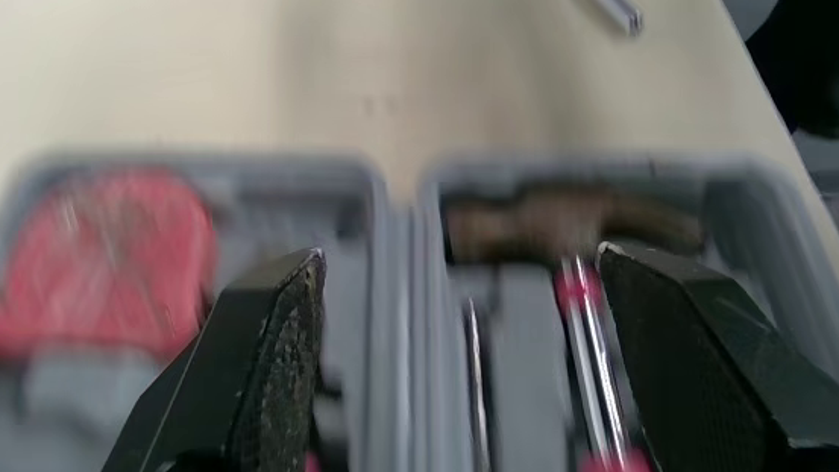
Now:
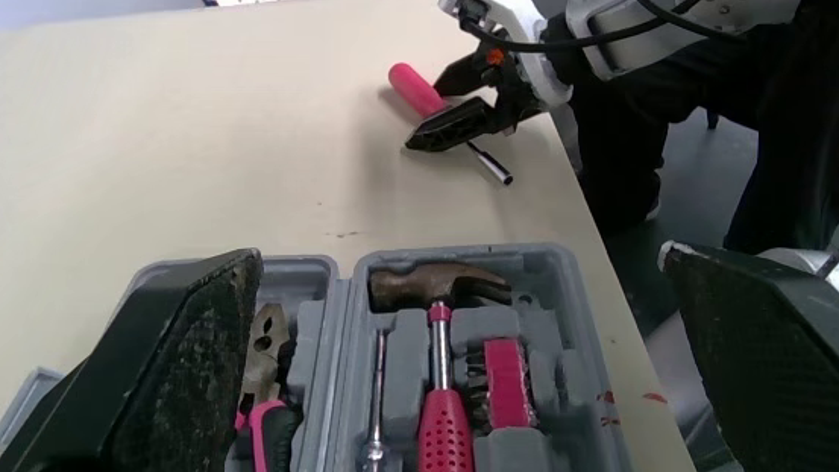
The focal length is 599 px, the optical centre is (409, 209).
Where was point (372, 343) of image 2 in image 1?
[464, 343]
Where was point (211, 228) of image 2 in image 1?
[147, 82]
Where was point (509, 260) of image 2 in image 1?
[679, 184]
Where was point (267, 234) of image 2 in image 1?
[251, 103]
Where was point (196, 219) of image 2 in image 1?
[119, 63]
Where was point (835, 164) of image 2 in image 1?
out of view
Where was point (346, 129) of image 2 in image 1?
out of view
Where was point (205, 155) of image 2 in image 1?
out of view
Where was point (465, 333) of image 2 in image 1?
hidden
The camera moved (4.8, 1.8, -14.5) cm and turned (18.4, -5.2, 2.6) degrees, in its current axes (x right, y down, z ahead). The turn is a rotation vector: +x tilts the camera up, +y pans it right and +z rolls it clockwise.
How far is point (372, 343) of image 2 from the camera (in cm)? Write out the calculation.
In image 1: (464, 343)
Lens distortion: small
Without the rotation = (464, 343) rotated by (-18.4, 5.2, -2.6) degrees = (543, 568)
Shift in y = 568 - 343 = 225 px
Pixels from centre = 568 - 209 = 359 px
Depth = (focal length * move down - pixels from centre * move ahead) / shift = (599 * 1.8 - 359 * (-14.5)) / 225 = (1078.2 - (-5205.5)) / 225 = 6283.7 / 225 = 27.9 cm
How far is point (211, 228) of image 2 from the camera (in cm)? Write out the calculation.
In image 1: (147, 82)
Lens distortion: small
Without the rotation = (147, 82) rotated by (-18.4, 5.2, -2.6) degrees = (212, 288)
Shift in y = 288 - 228 = 60 px
Pixels from centre = 288 - 209 = 79 px
Depth = (focal length * move down - pixels from centre * move ahead) / shift = (599 * 1.8 - 79 * (-14.5)) / 60 = (1078.2 - (-1145.5)) / 60 = 2223.7 / 60 = 37.1 cm
